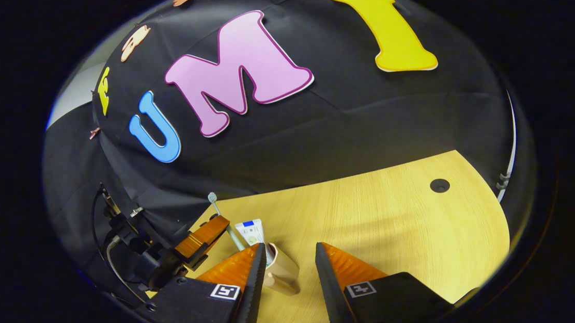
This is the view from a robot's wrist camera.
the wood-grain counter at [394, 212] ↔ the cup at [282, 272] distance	270 mm
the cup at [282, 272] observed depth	232 mm
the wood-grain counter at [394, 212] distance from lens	291 mm
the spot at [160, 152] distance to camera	569 mm
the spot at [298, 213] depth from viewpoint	459 mm
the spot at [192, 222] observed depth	871 mm
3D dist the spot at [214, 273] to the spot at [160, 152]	718 mm
